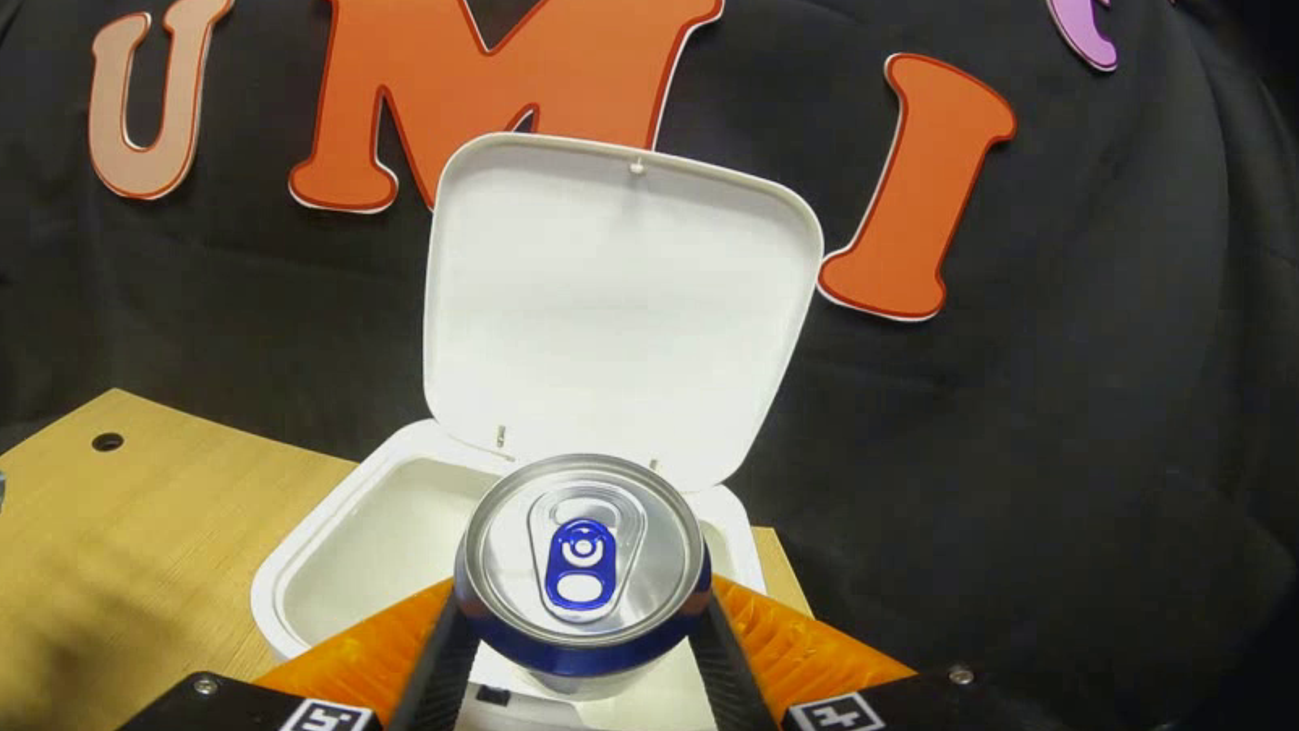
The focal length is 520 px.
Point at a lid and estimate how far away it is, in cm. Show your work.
Location: (624, 261)
Opposite edges: (428, 276), (795, 344)
Apparent span = √((795 - 428)² + (344 - 276)²) = 373 px
Real span ≈ 18.9 cm
Distance = focal length × real span / apparent span = 520 × 18.9 / 373 = 26.3 cm
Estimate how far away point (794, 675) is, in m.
0.08
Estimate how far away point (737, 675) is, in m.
0.08
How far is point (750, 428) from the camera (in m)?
0.26
